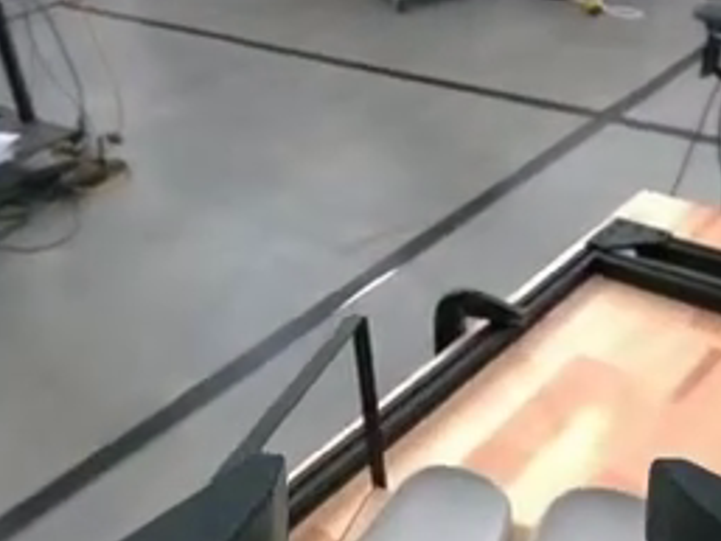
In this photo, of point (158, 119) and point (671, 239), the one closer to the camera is point (671, 239).
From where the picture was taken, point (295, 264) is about 8.9 feet away.
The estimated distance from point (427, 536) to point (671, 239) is 1.6 feet.
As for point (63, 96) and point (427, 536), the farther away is point (63, 96).
